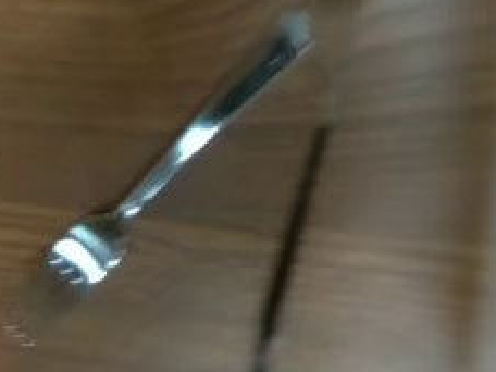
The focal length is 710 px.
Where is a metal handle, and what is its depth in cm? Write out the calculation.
Pixel: (286, 46)
Opposite edges: (117, 212), (308, 21)
Apparent size = √((308 - 117)² + (212 - 21)²) = 270 px
True size ≈ 12.1 cm
Depth = focal length × true size / apparent size = 710 × 12.1 / 270 = 31.8 cm
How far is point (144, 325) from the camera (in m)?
0.331
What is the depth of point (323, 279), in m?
0.313
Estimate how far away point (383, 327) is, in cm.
31.2
